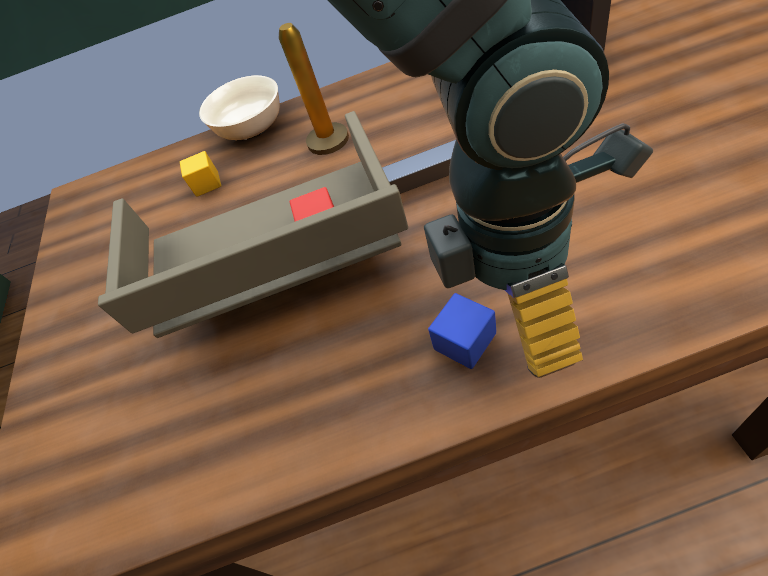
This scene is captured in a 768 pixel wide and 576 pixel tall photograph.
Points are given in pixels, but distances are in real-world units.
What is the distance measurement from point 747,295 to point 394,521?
2.985 feet

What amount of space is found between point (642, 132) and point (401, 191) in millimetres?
284

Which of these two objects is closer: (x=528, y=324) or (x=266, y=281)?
(x=528, y=324)

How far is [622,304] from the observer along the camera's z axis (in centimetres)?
45.0

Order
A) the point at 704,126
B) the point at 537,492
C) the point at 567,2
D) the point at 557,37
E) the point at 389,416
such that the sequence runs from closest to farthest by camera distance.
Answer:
the point at 557,37 < the point at 389,416 < the point at 704,126 < the point at 567,2 < the point at 537,492

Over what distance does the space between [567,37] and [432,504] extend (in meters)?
1.09

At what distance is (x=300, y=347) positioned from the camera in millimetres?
499

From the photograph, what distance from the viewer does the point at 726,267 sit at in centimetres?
44.9

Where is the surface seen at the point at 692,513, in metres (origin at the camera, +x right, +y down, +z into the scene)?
(0.624, 0.456, 1.006)

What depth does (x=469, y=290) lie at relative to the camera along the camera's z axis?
0.49 meters

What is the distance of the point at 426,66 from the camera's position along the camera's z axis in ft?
0.66

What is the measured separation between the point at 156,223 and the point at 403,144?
13.63 inches

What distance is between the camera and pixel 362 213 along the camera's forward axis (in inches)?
17.29

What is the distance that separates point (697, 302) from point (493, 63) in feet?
1.12

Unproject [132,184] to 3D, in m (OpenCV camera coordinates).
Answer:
(-0.371, -0.153, 0.734)

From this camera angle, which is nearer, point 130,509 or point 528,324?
point 528,324

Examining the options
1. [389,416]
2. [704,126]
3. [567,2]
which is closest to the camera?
[389,416]

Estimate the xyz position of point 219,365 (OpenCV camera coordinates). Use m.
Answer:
(-0.168, 0.079, 0.507)

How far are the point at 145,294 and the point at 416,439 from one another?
26.6 centimetres

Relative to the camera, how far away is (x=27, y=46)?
3.06 meters

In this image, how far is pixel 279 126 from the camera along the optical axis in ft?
2.43

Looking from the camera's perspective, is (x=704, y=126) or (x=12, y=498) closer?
(x=12, y=498)

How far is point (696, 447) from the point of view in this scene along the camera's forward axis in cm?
107.4
